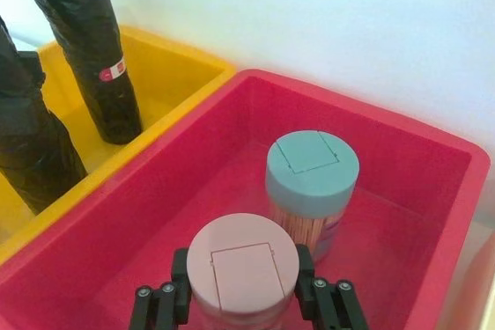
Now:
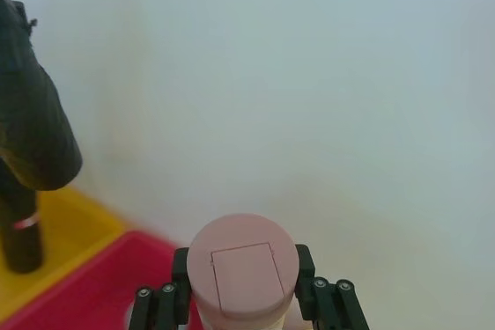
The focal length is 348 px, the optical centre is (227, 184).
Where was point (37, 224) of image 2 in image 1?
[125, 75]
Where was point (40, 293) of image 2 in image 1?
[144, 148]
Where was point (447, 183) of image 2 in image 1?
out of view
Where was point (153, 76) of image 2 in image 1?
out of view
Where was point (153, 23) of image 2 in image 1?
out of view
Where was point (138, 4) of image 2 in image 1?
out of view
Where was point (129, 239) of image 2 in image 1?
[245, 80]
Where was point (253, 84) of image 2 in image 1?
out of view
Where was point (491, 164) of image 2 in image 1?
out of view
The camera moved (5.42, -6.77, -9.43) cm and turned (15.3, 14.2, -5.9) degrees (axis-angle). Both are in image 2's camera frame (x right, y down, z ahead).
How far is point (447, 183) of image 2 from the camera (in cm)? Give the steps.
Match in image 1: out of view, so can't triangulate
Depth by eye ≈ 21.9 cm
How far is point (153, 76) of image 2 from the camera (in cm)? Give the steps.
Match in image 1: out of view, so can't triangulate
Depth by eye ≈ 30.3 cm
